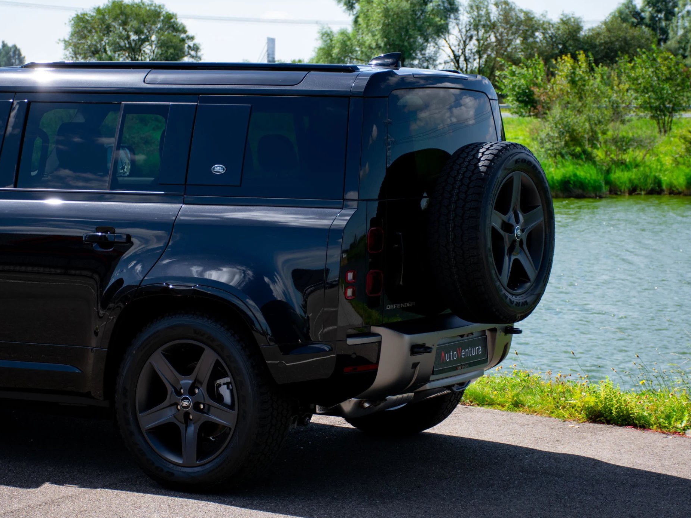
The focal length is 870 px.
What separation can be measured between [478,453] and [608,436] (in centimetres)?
101

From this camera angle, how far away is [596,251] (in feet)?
63.0

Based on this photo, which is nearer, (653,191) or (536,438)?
(536,438)

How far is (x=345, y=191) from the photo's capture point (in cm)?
403

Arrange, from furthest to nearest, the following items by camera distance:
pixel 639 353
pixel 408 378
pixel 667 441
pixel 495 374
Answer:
pixel 639 353, pixel 495 374, pixel 667 441, pixel 408 378

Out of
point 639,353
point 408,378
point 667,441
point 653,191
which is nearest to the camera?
point 408,378

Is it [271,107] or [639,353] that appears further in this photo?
[639,353]

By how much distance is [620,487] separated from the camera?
14.8 feet

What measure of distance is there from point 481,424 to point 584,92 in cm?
3239

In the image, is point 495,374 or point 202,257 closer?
point 202,257

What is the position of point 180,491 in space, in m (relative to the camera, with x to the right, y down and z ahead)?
(-0.82, 1.15, 4.32)

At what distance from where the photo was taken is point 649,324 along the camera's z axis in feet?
42.3

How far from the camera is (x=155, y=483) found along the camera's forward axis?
14.5 feet

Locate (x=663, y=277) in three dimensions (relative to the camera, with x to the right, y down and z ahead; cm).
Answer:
(605, 35, 1660)

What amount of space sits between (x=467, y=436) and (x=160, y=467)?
2111 mm

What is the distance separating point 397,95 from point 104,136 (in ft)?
5.15

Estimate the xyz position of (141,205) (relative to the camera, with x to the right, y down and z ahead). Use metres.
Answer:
(-1.02, -0.27, 4.37)

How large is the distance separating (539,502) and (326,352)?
4.30 feet

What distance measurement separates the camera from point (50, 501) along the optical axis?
4.10 meters

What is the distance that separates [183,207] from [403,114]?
1.17 metres

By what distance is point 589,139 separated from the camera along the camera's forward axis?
3374 cm

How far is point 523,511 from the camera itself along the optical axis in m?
4.11

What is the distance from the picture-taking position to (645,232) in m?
21.7
